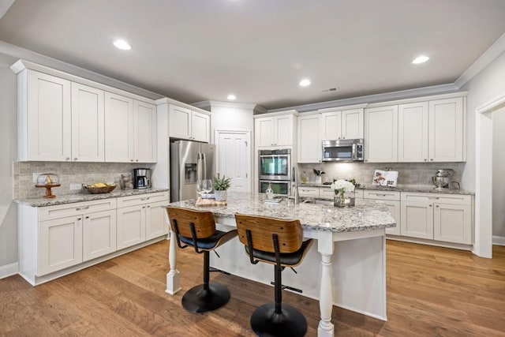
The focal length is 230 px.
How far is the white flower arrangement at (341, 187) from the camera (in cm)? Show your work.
Endpoints: (330, 187), (354, 187)
True size ≈ 22.3 cm
Apparent size = 354 - 330 = 24 px
Depth = focal length * true size / apparent size = 230 * 22.3 / 24 = 213.7 cm
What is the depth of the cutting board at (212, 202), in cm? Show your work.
Endpoints: (195, 202), (226, 202)
True size ≈ 31.6 cm
Apparent size = 226 - 195 = 31 px
Depth = focal length * true size / apparent size = 230 * 31.6 / 31 = 234.5 cm
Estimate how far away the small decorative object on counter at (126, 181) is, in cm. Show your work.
Endpoints: (127, 172), (127, 189)
True size ≈ 27.9 cm
Apparent size = 189 - 172 = 17 px
Depth = focal length * true size / apparent size = 230 * 27.9 / 17 = 377.5 cm
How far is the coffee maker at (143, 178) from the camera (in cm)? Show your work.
Endpoints: (142, 167), (142, 189)
True size ≈ 35.6 cm
Apparent size = 189 - 167 = 22 px
Depth = focal length * true size / apparent size = 230 * 35.6 / 22 = 372.2 cm
